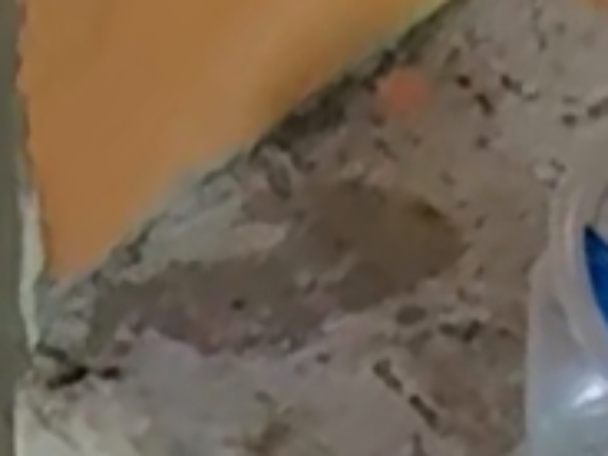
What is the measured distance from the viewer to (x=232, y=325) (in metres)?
0.48

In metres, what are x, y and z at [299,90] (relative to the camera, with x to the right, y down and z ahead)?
(-0.002, -0.038, 0.522)

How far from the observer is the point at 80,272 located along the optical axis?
0.48m

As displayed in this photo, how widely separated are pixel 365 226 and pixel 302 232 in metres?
0.02

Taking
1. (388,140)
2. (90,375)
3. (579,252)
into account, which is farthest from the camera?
(388,140)

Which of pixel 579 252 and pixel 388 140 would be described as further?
pixel 388 140

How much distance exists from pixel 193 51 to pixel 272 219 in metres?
0.06

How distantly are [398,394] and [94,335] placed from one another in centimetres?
7.9

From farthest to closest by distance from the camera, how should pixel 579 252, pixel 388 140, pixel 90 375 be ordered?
pixel 388 140, pixel 90 375, pixel 579 252

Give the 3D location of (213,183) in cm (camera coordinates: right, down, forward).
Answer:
(-2.5, -1.2, 50.6)

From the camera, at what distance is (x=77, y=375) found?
46.5 centimetres

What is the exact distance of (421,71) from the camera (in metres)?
0.54

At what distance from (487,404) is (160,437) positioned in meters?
0.08

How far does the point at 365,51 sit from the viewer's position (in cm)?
53.9

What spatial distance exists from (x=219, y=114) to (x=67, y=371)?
0.08 metres

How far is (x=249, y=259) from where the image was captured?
493 millimetres

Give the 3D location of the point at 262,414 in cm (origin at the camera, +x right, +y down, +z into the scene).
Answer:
(-1.0, 4.6, 45.4)

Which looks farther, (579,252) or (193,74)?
(193,74)

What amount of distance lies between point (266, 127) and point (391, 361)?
0.09 metres

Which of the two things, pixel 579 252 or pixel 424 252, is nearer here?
pixel 579 252

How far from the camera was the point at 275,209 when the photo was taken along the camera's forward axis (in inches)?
19.90

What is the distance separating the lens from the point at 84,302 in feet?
1.60

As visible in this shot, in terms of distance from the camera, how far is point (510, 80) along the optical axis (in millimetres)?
538
